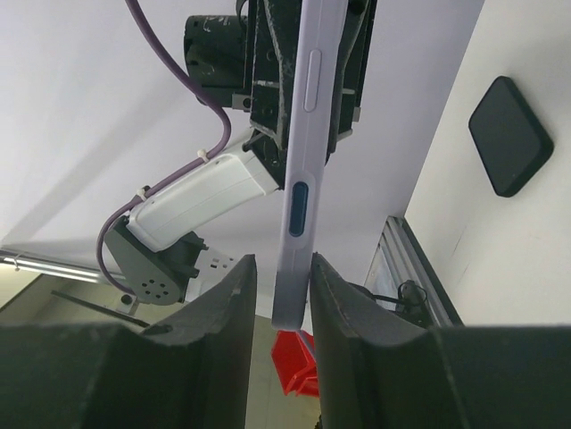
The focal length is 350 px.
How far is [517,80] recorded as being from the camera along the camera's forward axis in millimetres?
399

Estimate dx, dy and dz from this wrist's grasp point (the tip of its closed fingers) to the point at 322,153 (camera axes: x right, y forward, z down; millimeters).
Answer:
(13, -36, -39)

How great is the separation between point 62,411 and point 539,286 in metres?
0.380

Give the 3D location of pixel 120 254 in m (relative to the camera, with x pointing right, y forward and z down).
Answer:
(-0.183, 0.383, 0.039)

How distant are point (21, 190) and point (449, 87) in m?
0.935

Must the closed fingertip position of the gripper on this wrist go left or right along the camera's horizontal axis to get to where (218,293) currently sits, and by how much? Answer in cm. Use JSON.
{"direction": "left", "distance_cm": 1.8}

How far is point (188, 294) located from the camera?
0.419 m

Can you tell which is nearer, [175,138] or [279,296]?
[279,296]

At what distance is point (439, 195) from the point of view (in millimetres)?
544

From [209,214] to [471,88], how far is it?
42.0 cm

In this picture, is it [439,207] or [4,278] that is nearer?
[439,207]

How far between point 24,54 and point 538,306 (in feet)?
2.919

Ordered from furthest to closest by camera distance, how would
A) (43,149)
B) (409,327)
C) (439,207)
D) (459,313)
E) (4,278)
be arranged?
(4,278) → (43,149) → (439,207) → (459,313) → (409,327)

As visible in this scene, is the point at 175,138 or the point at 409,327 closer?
the point at 409,327

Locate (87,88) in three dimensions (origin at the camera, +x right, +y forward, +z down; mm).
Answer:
(-388, 674, -254)

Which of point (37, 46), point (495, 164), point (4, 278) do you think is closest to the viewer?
point (495, 164)

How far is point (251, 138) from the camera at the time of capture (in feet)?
1.047

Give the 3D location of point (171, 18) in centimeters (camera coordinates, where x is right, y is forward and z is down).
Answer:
(-20.2, 60.8, -35.3)

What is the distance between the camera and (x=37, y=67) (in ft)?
2.172

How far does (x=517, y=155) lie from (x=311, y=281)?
0.340m

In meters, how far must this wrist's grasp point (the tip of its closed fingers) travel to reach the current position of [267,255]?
0.684

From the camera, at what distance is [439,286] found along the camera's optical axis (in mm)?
493

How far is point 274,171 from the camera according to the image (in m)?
0.322

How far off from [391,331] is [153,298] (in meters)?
0.397

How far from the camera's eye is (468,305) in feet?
1.356

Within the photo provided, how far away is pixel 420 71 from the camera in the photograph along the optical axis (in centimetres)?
62.6

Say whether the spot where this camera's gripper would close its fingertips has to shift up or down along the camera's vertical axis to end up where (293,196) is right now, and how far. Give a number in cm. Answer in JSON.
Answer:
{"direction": "up", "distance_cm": 2.5}
